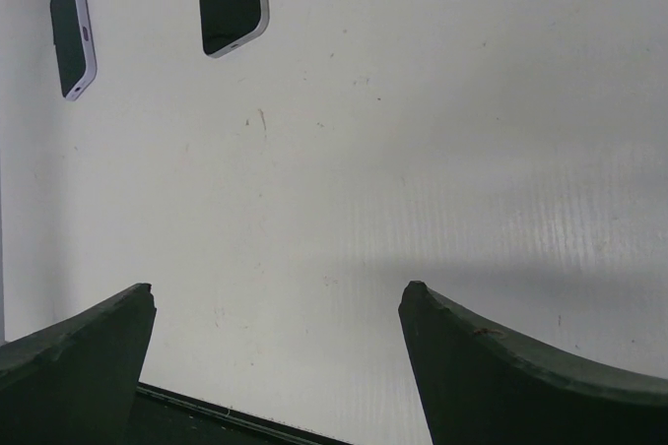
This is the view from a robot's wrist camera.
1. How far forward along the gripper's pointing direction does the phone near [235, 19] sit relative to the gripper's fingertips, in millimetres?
273 millimetres
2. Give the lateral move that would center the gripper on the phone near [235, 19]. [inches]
left: 1.4 inches
